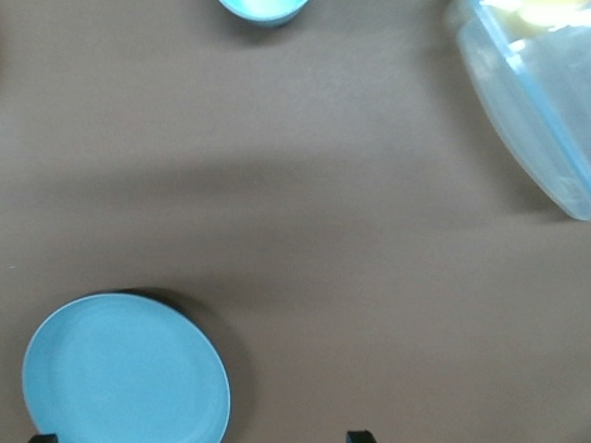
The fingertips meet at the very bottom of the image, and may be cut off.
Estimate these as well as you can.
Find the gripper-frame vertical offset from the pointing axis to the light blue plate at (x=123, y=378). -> 9.0 centimetres down.
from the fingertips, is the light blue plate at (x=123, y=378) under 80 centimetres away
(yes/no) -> Yes.
